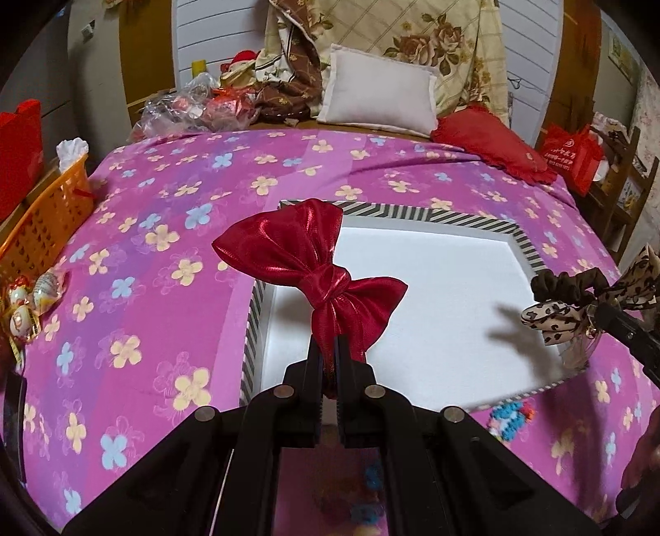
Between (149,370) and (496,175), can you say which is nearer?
(149,370)

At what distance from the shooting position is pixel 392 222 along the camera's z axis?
294 millimetres

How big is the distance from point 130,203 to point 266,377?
0.406 m

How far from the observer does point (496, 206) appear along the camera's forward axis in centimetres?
38.6

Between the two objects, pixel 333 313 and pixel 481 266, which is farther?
pixel 481 266

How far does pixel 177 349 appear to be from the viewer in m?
0.190

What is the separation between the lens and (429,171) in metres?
0.441

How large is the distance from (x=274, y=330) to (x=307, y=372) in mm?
124

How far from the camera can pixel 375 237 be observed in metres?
0.291

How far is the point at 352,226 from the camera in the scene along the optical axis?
0.973 feet

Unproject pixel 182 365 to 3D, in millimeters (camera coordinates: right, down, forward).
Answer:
(-127, 76, 181)

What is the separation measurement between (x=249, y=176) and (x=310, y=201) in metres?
0.307

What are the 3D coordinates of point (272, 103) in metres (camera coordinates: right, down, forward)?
(-0.185, -0.549, 0.653)

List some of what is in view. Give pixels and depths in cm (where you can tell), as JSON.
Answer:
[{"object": "purple flowered sheet", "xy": [165, 230], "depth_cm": 27.4}, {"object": "shiny red bow", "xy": [305, 263], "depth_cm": 12.7}, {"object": "orange basket", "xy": [45, 222]}]

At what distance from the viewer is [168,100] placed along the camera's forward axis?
1.856 ft

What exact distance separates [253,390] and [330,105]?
83.7 cm

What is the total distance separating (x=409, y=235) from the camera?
11.74 inches

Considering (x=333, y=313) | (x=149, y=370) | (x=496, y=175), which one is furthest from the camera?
(x=496, y=175)
